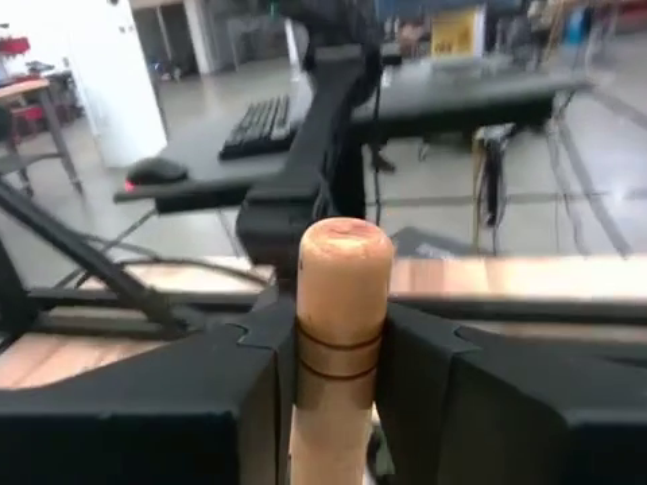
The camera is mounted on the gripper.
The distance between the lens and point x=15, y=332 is 50.5 centimetres.
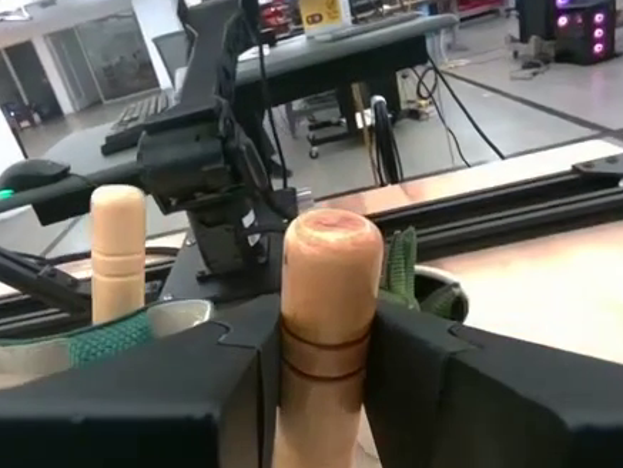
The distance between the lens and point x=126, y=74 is 450.9 centimetres.
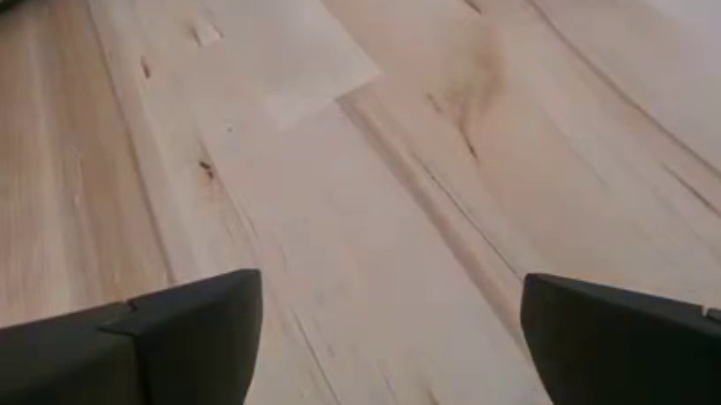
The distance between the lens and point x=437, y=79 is 20.6 centimetres.
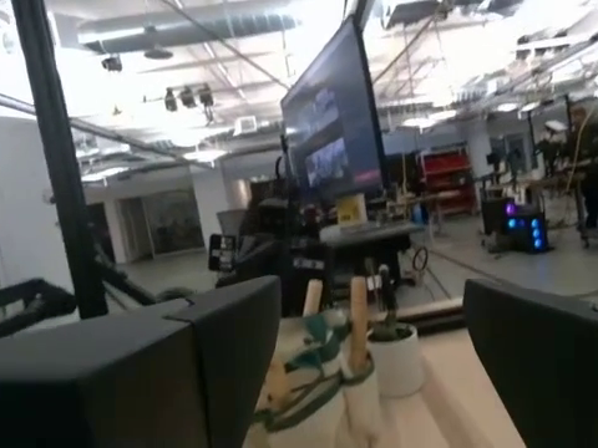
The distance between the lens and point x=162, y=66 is 466.2 centimetres.
